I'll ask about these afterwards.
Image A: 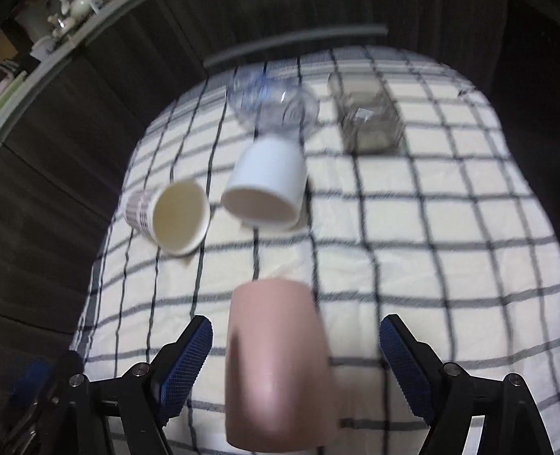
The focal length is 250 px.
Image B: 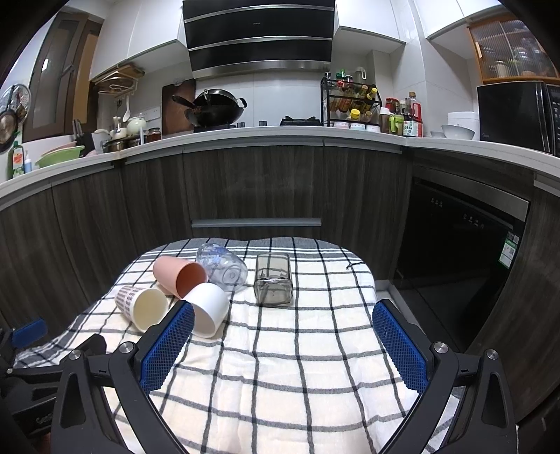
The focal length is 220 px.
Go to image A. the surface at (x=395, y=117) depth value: 7.8 inches.
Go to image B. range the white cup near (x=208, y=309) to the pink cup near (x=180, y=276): 4.8 inches.
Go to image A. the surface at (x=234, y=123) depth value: 12.9 inches.
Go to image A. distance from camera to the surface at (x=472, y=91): 9.8 inches.
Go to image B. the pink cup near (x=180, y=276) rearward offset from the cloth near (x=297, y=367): 4.2 inches.
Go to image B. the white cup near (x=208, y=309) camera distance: 10.2 inches.
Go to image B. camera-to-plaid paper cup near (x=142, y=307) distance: 10.2 inches.
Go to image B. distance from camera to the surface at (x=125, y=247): 34.6 inches.
